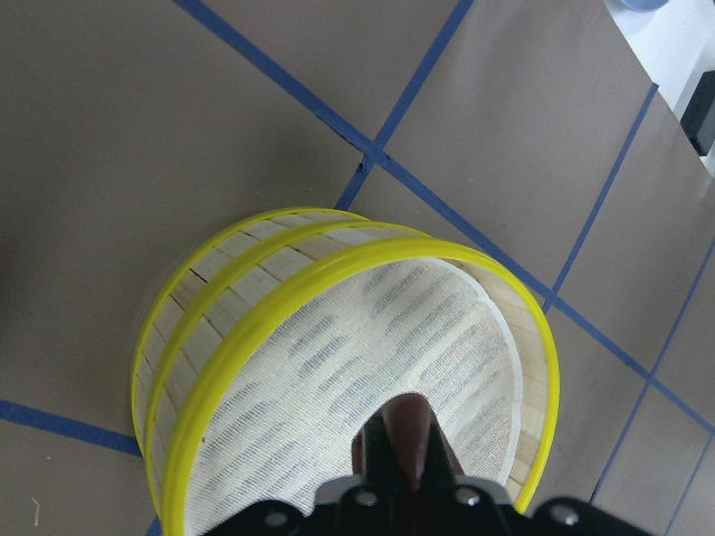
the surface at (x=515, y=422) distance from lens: 13 inches.
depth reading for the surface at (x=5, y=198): 10 inches.
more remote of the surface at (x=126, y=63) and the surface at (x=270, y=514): The surface at (x=126, y=63).
